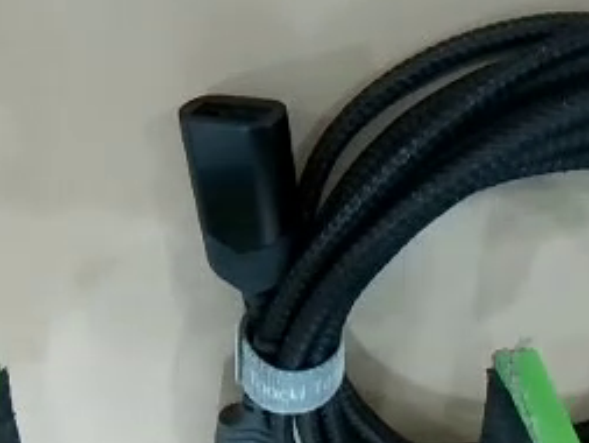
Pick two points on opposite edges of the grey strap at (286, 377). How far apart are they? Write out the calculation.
True size ~ 1.8 cm
Endpoints: (239, 374), (341, 381)
Size in pixels = sqrt((341 - 239)**2 + (381 - 374)**2) = 102 px
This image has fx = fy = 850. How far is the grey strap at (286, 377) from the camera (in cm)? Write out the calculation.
Distance = focal length * true size / size in pixels = 850 * 1.8 / 102 = 15.0 cm
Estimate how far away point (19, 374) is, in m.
0.16
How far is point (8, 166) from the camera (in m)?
0.14
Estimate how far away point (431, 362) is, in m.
0.17
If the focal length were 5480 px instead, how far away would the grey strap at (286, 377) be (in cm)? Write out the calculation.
Distance = focal length * true size / size in pixels = 5480 * 1.8 / 102 = 96.7 cm
